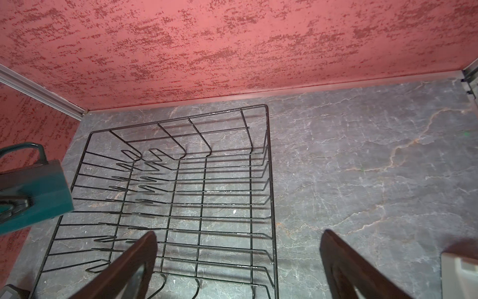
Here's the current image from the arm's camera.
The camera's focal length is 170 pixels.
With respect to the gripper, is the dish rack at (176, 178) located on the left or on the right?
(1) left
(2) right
(1) left

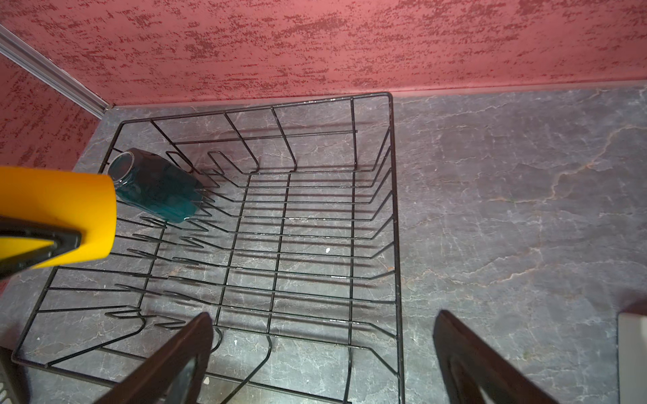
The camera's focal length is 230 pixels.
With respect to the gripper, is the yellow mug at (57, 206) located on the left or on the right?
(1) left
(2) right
(1) left

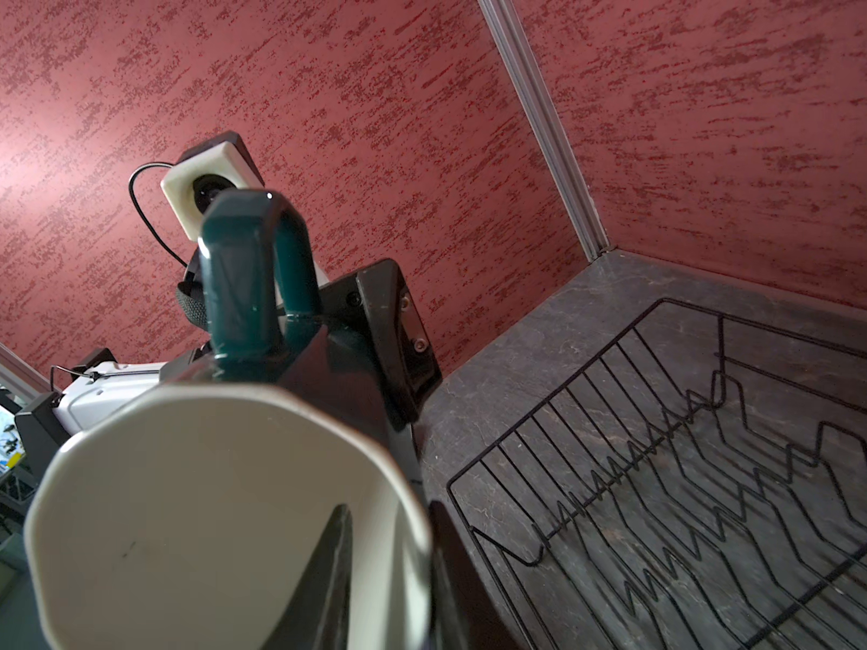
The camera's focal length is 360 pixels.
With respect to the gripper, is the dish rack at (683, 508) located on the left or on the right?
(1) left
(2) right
(2) right

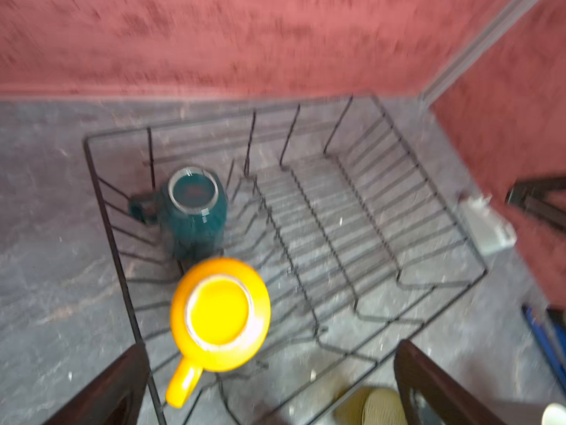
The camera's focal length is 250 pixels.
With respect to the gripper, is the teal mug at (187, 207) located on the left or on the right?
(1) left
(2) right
(1) left

